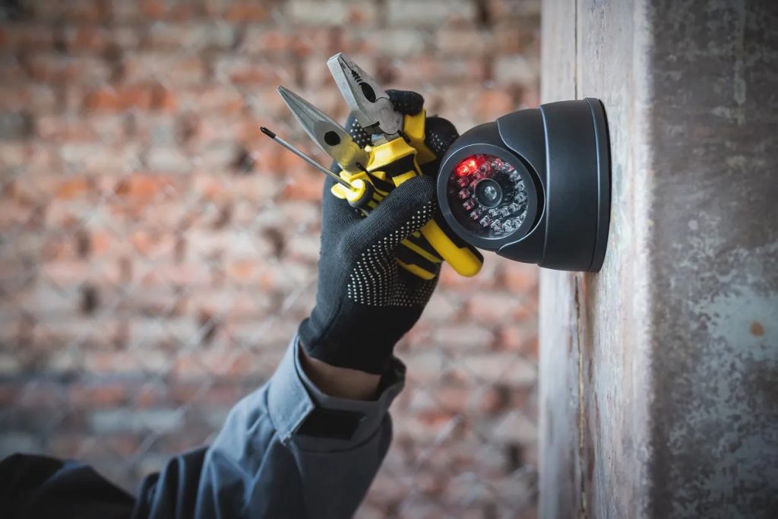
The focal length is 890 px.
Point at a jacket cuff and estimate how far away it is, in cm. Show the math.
Position in the image: (311, 398)
Edges: (267, 401), (387, 408)
Size in pixels = sqrt((387 - 267)**2 + (408 - 401)**2) = 120 px
Physical size ~ 9.2 cm
Depth = focal length * physical size / size in pixels = 890 * 9.2 / 120 = 68.2 cm
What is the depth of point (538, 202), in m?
0.527
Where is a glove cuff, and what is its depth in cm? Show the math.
Position in the image: (355, 338)
Edges: (301, 343), (412, 326)
Size in pixels = sqrt((412 - 301)**2 + (343 - 326)**2) = 112 px
Physical size ~ 8.3 cm
Depth = focal length * physical size / size in pixels = 890 * 8.3 / 112 = 66.0 cm
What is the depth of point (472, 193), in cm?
55.3
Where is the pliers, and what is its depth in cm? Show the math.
Position in the image: (381, 162)
Edges: (328, 60), (462, 274)
Size in pixels = sqrt((462 - 328)**2 + (274 - 60)**2) = 252 px
Physical size ~ 16.7 cm
Depth = focal length * physical size / size in pixels = 890 * 16.7 / 252 = 59.0 cm
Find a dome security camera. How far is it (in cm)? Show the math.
Position in the image: (533, 186)
Edges: (439, 197), (608, 176)
Size in pixels = sqrt((608 - 439)**2 + (197 - 176)**2) = 170 px
Physical size ~ 10.2 cm
Depth = focal length * physical size / size in pixels = 890 * 10.2 / 170 = 53.4 cm
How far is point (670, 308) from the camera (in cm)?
46.4
